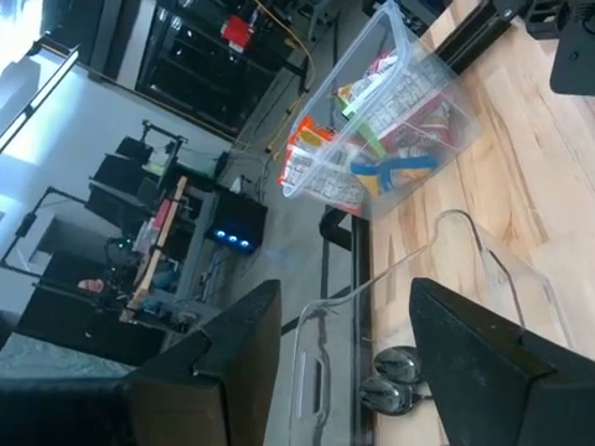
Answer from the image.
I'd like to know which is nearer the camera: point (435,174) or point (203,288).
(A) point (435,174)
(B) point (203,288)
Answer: A
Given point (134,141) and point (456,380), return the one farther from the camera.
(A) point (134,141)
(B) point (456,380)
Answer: A
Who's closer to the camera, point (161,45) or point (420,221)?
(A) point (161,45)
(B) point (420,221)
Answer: B
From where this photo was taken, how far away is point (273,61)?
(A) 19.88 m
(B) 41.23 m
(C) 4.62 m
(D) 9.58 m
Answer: C
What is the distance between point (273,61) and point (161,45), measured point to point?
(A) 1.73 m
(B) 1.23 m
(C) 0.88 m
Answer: B
